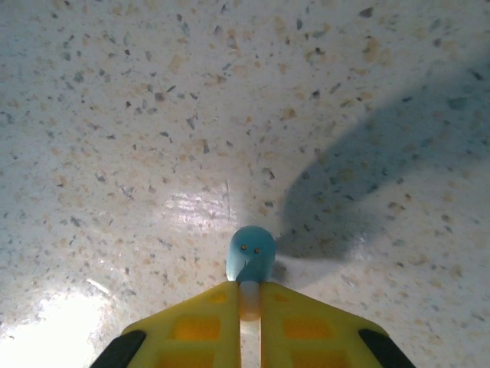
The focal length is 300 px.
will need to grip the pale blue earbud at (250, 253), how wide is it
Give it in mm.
15
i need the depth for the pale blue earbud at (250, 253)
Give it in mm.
92
